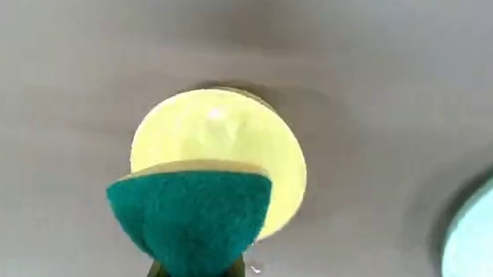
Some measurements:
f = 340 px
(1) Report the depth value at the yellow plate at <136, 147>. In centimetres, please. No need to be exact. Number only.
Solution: 23
